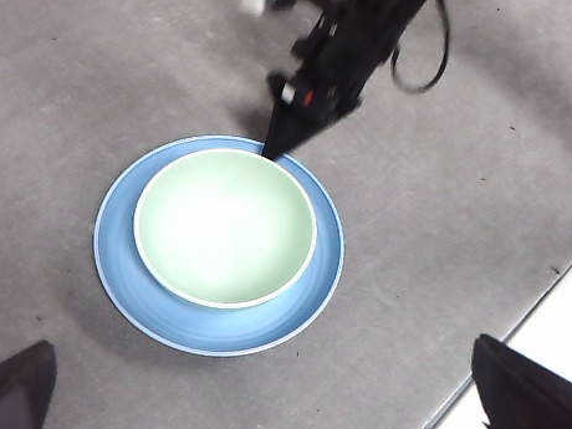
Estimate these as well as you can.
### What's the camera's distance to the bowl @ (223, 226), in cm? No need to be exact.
47 centimetres

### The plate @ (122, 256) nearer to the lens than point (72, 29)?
yes

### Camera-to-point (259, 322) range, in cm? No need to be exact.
43 centimetres

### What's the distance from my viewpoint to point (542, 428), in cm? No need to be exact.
10 centimetres

